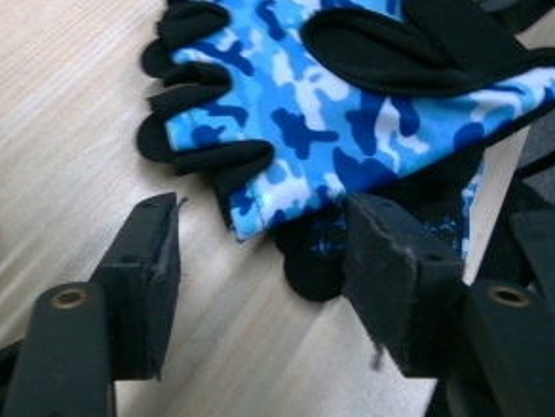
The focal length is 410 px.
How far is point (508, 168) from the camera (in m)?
0.144
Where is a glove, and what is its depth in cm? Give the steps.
Position in the image: (343, 77)
Edge pixels: (151, 102), (543, 112)
Apparent size = sqrt((543 - 151)^2 + (112 - 102)^2) = 392 px
True size: about 10.7 cm
Depth = focal length * true size / apparent size = 410 * 10.7 / 392 = 11.2 cm
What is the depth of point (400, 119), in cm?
11.2
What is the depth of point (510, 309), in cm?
6.0
